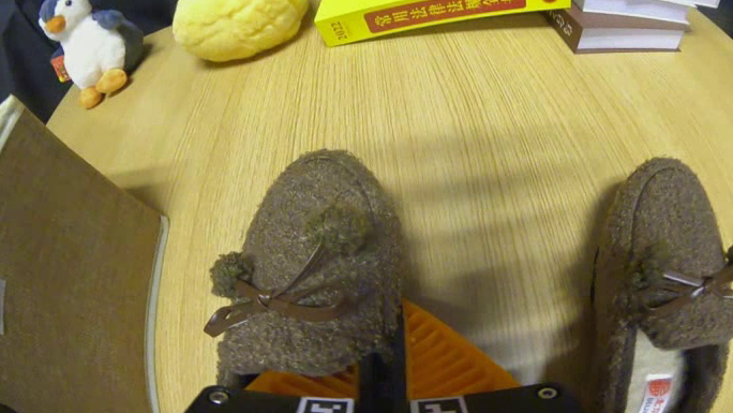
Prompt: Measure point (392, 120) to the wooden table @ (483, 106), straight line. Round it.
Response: approximately 7 cm

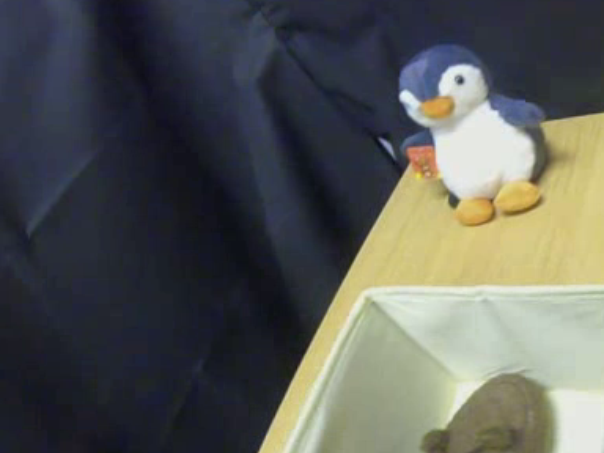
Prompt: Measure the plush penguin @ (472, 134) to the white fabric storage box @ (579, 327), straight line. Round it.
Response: approximately 32 cm

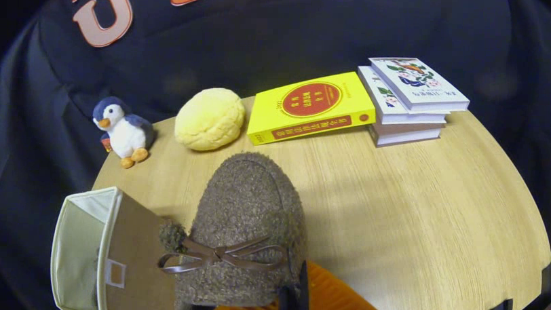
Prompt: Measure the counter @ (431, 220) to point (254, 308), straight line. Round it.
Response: approximately 32 cm

